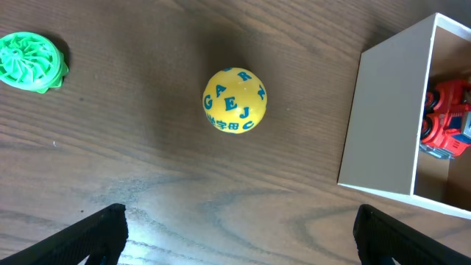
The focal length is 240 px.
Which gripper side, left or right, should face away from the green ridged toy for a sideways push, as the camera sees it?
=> right
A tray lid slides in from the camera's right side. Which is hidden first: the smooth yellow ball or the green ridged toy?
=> the smooth yellow ball
